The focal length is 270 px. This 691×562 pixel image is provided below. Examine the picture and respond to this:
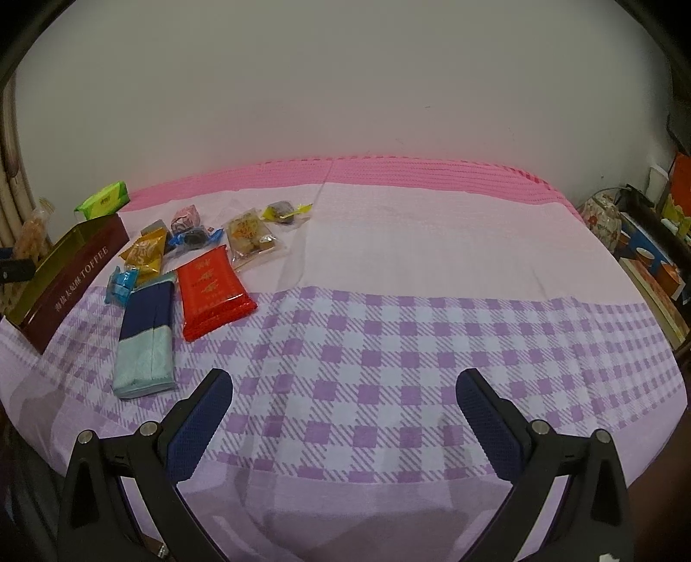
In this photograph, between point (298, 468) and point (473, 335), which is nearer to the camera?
point (298, 468)

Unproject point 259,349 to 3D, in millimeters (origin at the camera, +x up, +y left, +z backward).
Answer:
(-38, 58, -172)

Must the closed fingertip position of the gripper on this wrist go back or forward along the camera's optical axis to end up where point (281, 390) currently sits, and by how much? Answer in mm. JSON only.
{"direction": "forward", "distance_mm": 19}

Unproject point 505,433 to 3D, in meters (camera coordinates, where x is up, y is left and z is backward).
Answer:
(-0.042, -0.048, -0.062)

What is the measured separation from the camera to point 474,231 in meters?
0.28

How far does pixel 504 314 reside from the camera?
0.19m

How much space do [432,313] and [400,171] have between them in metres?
0.33

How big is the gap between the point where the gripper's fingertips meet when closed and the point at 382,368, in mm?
39

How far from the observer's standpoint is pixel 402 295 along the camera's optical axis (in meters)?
0.21

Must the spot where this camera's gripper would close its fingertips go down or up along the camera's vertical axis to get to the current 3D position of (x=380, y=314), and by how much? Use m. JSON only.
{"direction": "up", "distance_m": 0.021}

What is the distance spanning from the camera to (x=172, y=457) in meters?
0.05

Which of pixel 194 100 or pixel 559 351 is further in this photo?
pixel 194 100

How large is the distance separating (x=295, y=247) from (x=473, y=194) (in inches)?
11.70

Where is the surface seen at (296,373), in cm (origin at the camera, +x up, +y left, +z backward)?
(-4.9, 3.0, -15.6)

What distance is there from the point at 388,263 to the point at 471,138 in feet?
1.40

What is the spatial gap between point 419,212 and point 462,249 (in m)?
0.09

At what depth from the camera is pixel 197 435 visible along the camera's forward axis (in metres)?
0.07

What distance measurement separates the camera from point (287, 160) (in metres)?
0.50

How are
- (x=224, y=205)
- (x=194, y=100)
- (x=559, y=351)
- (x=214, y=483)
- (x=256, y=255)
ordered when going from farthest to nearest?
(x=194, y=100), (x=224, y=205), (x=256, y=255), (x=559, y=351), (x=214, y=483)

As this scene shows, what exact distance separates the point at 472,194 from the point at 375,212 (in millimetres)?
183

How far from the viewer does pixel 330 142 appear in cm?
47.6

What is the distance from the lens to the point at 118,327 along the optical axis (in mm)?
183

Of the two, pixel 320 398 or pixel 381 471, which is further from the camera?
pixel 320 398

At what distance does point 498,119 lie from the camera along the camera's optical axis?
40.4cm

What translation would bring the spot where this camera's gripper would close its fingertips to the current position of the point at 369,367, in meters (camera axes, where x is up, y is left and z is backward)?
(-0.009, -0.014, -0.032)

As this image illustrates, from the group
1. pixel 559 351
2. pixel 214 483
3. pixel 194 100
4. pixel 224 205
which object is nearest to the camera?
pixel 214 483

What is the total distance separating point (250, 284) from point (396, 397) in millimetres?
152
